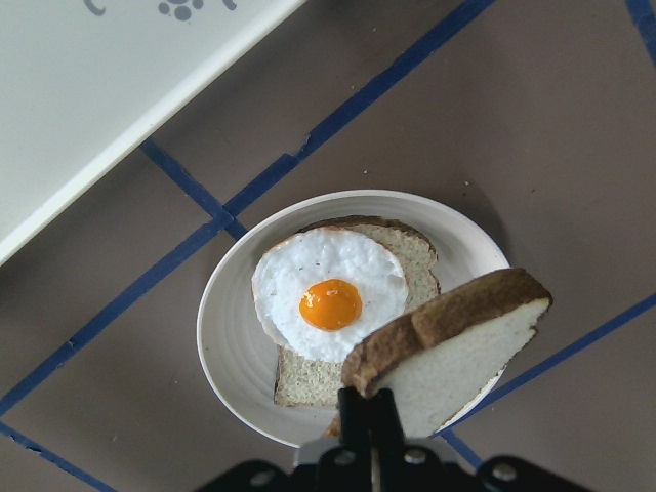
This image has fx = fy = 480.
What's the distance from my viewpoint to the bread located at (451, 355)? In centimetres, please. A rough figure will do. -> 17 cm
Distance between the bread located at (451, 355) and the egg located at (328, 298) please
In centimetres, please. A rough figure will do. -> 11 cm
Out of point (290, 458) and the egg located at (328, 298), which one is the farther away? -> point (290, 458)
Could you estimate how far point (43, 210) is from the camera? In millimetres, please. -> 268 mm
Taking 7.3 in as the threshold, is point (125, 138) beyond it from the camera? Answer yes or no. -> yes
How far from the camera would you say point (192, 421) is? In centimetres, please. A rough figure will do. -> 35 cm
